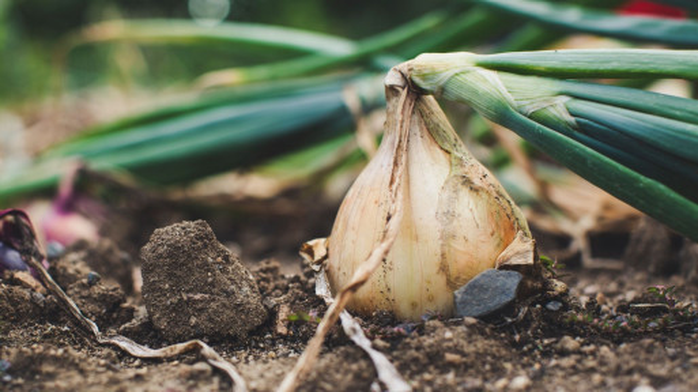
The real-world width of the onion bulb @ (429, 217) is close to 0.083 m.
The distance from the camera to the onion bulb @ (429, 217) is 0.363 m.
